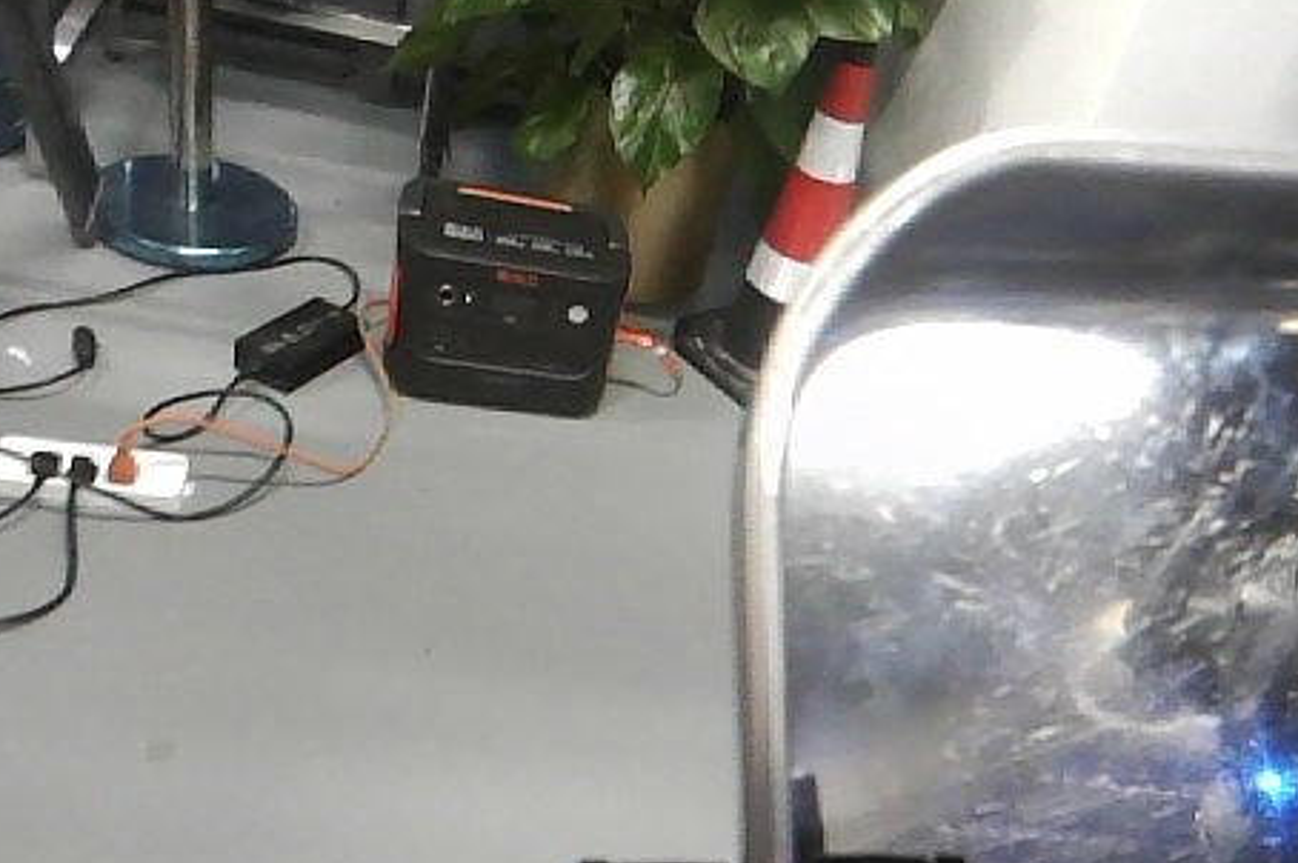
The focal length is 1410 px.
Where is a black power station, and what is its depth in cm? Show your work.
Location: (507, 298)
Endpoints: (396, 274), (617, 319)
Apparent span = √((617 − 396)² + (319 − 274)²) = 226 px
True span ≈ 28.5 cm
Distance from the camera = focal length × true span ÷ apparent span = 1410 × 28.5 ÷ 226 = 177.8 cm
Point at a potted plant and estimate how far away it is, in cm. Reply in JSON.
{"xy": [667, 4], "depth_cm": 187.4}
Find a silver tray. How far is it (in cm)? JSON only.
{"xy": [1150, 635], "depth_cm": 19.3}
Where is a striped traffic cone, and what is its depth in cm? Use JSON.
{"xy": [821, 158], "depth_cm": 195.9}
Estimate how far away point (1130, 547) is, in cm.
19.0
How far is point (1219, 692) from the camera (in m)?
0.195
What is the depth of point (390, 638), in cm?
155.9
